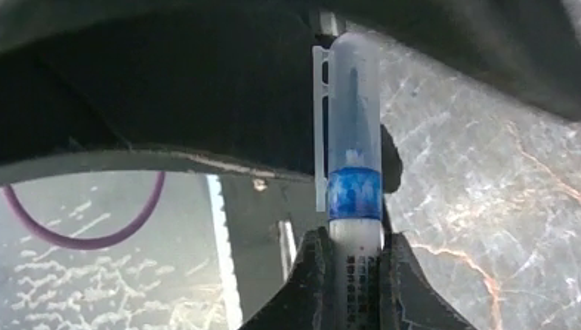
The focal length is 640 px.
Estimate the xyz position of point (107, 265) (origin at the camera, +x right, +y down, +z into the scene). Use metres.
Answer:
(-0.139, 0.078, 0.515)

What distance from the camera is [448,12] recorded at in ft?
0.279

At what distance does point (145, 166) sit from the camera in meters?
0.135

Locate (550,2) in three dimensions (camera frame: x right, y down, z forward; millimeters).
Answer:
(46, -29, 108)

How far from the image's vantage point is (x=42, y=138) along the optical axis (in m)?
0.116

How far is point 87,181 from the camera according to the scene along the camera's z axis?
1.806ft

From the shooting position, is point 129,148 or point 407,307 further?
point 129,148

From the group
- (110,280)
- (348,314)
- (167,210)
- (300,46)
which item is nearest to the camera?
(348,314)

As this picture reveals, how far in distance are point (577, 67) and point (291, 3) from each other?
6.3cm

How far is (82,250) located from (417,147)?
0.317 meters

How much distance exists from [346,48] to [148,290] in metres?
0.369

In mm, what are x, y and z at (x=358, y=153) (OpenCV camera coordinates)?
(15, -3, 140)

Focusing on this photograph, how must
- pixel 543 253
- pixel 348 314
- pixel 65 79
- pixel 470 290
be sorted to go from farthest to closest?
pixel 470 290 > pixel 543 253 > pixel 65 79 > pixel 348 314

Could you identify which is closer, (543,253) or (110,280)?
(543,253)

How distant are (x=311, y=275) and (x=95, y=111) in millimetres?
50

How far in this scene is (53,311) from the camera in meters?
0.554

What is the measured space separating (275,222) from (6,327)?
0.332 metres

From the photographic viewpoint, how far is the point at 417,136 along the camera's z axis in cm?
34.9

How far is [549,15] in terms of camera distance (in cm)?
10.6

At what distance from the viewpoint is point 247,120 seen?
0.461 ft

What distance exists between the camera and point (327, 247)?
12.9 centimetres

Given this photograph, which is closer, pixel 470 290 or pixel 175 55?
pixel 175 55

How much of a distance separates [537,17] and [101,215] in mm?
473
